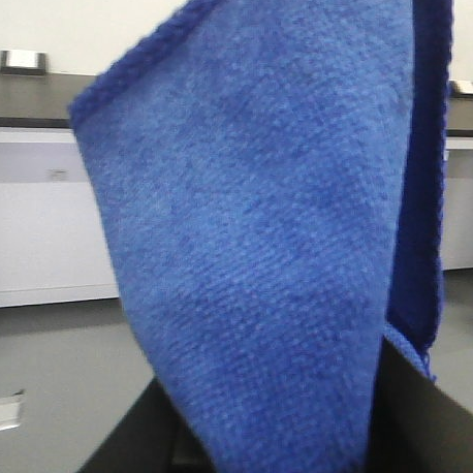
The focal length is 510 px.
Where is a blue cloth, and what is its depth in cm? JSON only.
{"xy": [276, 214], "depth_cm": 7.9}
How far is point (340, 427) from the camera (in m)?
0.074
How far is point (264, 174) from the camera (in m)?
0.081
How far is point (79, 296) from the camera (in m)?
1.824
